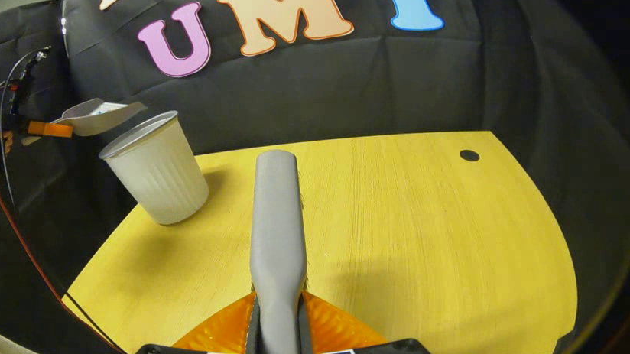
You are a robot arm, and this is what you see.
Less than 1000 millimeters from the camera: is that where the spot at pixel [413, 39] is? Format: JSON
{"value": true}
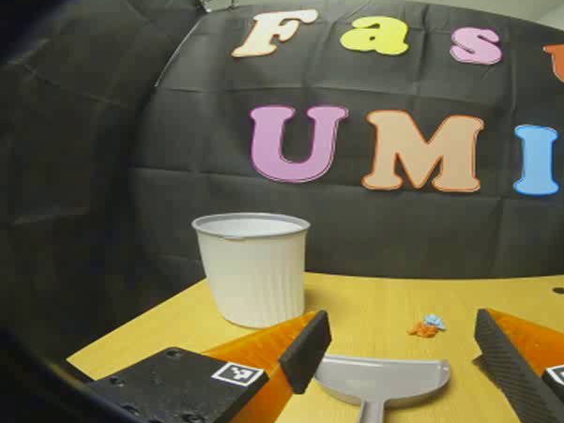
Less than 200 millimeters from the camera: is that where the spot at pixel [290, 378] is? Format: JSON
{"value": true}
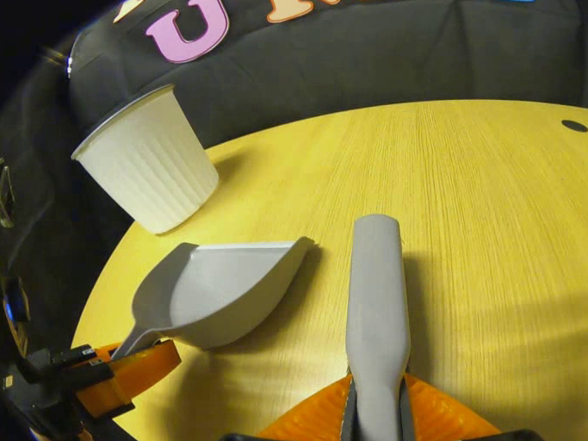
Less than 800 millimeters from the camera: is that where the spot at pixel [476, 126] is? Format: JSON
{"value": true}
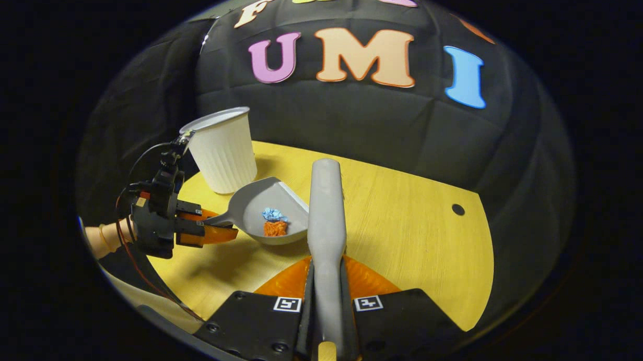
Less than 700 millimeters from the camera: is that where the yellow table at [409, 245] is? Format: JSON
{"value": true}
